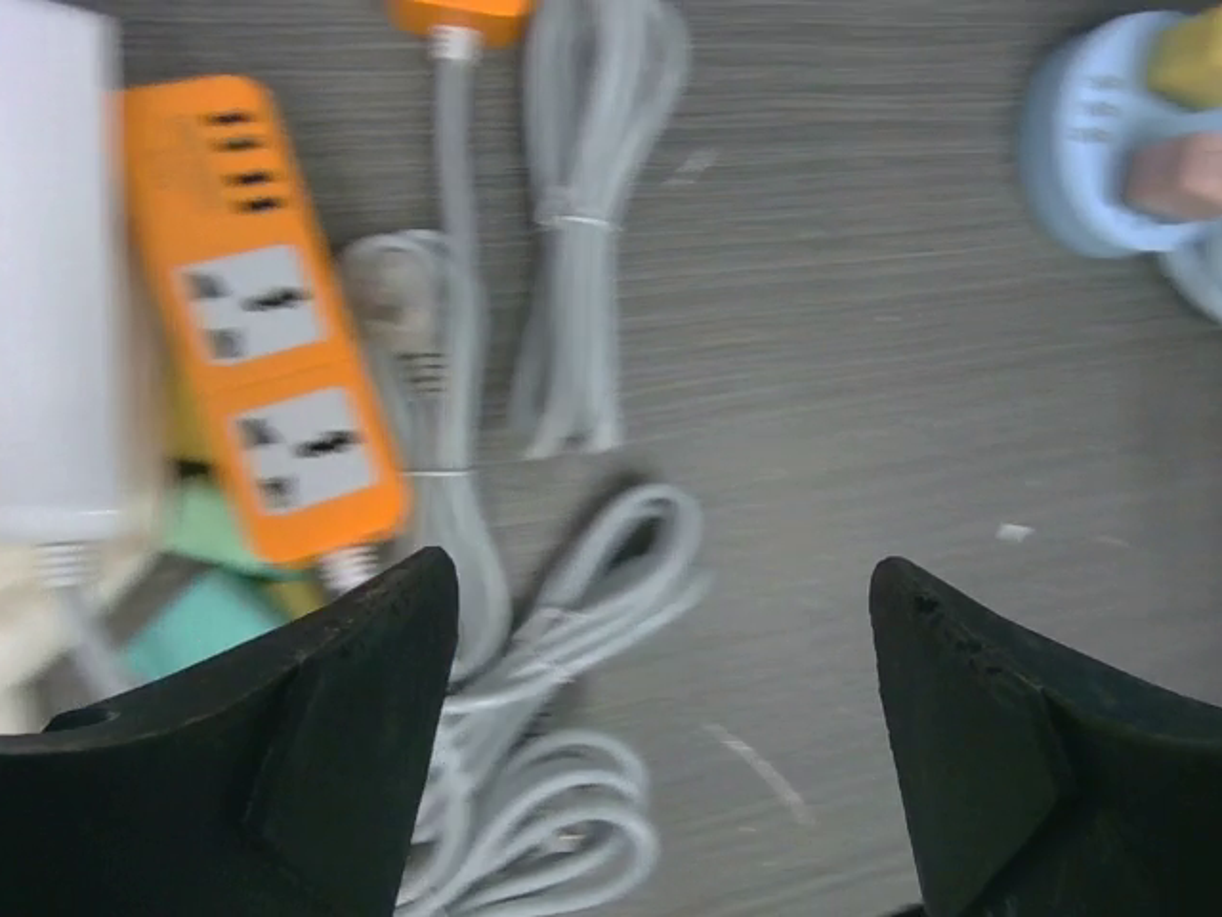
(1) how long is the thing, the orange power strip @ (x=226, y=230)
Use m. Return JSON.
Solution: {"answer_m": 0.158}
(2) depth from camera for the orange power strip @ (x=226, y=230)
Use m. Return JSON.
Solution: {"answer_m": 0.257}
